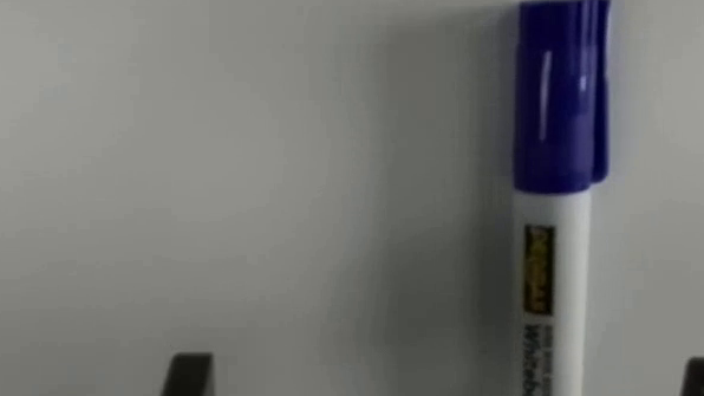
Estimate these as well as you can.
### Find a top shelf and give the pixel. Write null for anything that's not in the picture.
null

### From the viewpoint of this shot, is the marker under 120 mm away? Answer yes or no. Write null for anything that's not in the picture.
No.

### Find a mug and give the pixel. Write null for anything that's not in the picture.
null

